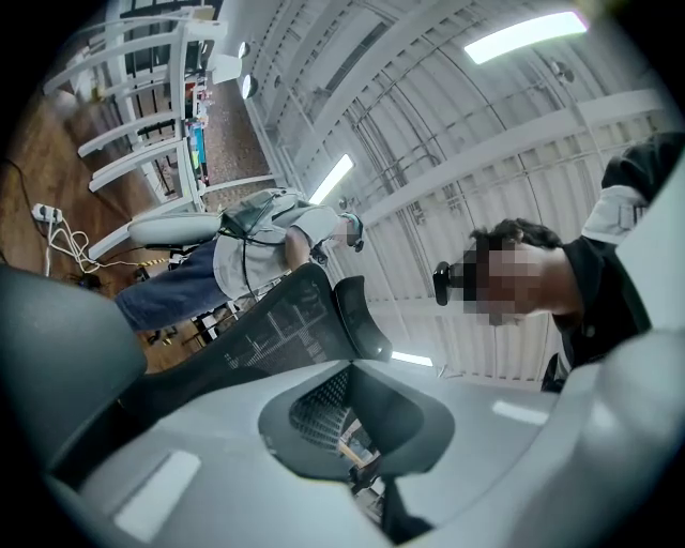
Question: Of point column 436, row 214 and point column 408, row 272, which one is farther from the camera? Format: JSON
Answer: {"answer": "point column 408, row 272"}

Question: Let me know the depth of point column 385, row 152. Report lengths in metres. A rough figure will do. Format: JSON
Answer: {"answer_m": 1.8}

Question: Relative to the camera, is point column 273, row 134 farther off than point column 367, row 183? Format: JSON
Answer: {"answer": true}

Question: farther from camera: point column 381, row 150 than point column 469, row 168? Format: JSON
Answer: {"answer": true}

